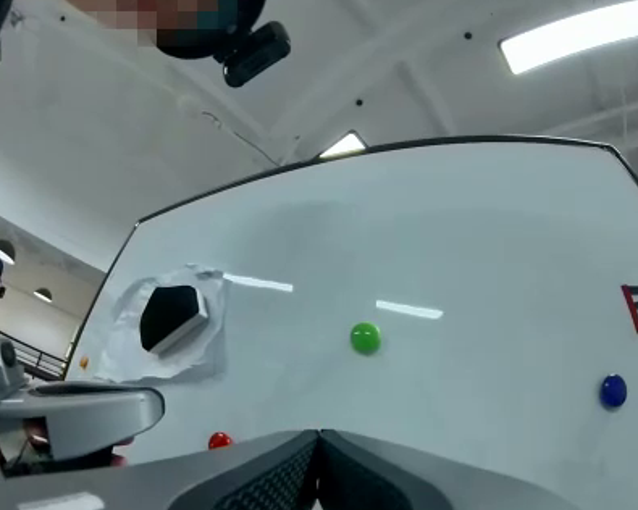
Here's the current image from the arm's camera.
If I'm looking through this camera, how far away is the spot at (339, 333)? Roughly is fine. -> 24cm
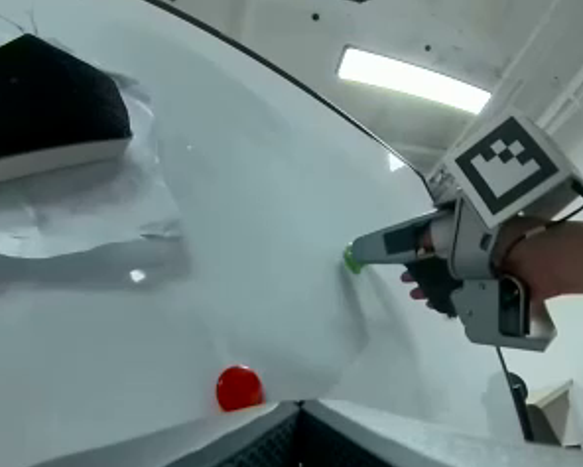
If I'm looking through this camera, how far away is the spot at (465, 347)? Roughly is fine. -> 41cm
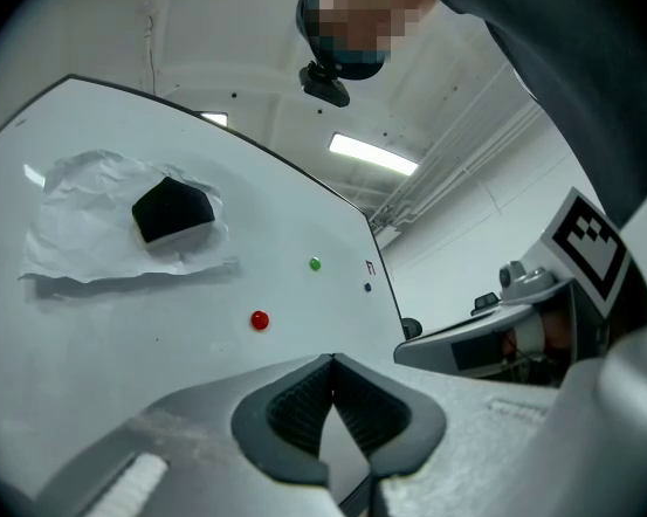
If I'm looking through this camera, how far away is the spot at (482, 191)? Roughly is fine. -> 220cm
